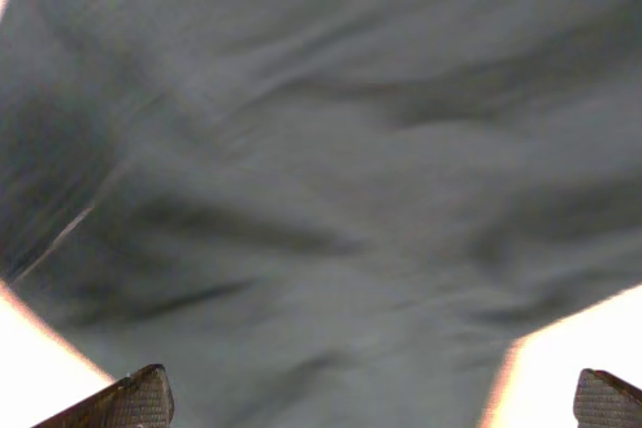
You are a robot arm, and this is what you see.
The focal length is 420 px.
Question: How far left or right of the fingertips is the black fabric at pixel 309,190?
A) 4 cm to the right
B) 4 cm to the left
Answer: B) 4 cm to the left

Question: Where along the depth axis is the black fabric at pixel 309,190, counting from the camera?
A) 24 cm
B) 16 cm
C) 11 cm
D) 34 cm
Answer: A) 24 cm

